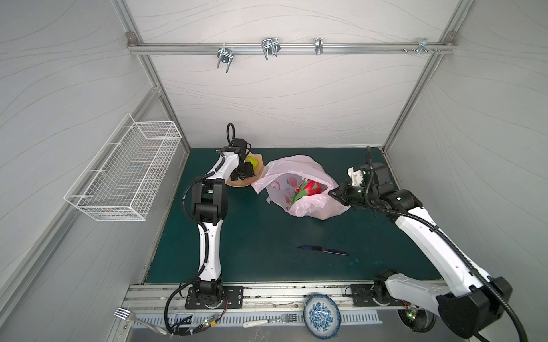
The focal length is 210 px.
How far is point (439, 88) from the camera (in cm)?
88.4
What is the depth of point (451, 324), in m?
0.440
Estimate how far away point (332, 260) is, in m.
0.848
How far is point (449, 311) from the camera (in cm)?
43.6
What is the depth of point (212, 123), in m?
1.133
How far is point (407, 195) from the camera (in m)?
0.532
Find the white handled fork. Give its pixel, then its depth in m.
(285, 317), 0.714 m
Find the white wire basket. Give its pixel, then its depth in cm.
(145, 150), 78.7 cm
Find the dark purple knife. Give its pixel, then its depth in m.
(316, 248), 0.873 m
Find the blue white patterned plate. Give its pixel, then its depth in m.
(322, 315), 0.712 m
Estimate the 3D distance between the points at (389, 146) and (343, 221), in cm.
59.6
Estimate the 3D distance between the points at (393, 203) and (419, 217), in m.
0.061
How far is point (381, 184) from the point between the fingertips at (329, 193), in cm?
22.2
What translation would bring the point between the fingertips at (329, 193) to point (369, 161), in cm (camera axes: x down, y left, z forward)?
-11.1, -6.6, -18.9
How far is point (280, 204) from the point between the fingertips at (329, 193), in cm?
23.8
